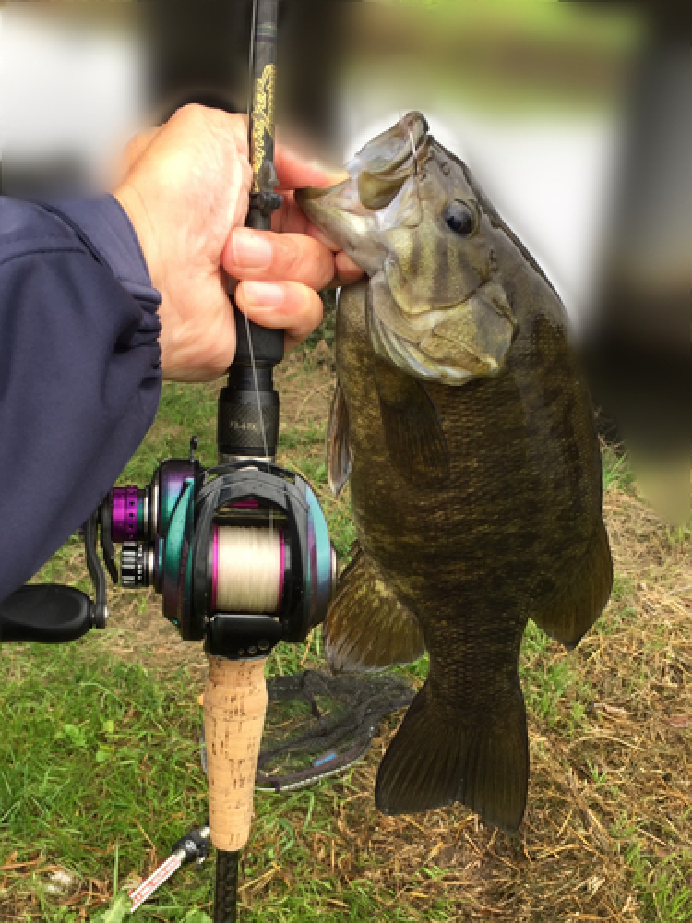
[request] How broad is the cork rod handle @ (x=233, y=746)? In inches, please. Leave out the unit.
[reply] 1.0
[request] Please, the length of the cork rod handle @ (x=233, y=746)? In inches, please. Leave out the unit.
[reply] 3.5
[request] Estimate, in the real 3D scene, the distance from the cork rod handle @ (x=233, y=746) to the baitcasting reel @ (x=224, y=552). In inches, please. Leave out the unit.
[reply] 5.6
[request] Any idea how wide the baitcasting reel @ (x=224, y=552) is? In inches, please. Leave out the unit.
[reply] 3.8
